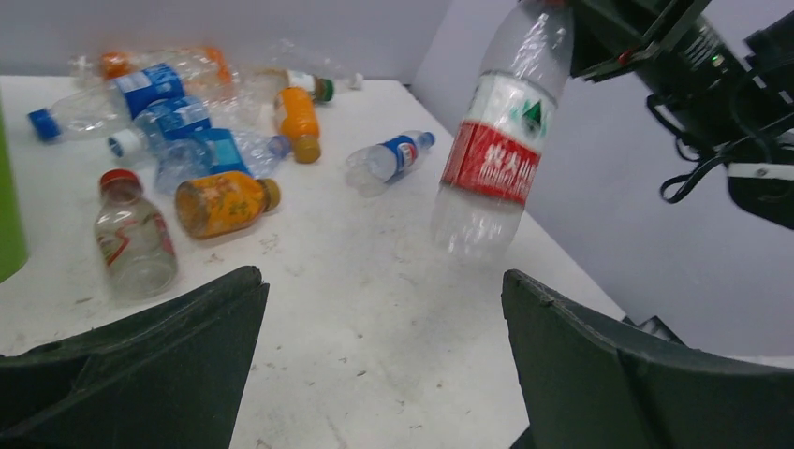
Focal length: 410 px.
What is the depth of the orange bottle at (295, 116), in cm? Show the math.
Actual size ≈ 12.2 cm
Edge pixels: (288, 88), (307, 162)
Size in the image = √((307 − 288)² + (162 − 88)²) = 76 px
Depth = focal length × actual size / size in the image = 410 × 12.2 / 76 = 65.8 cm
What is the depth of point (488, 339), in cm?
54.7
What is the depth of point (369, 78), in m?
0.905
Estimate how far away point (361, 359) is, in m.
0.450
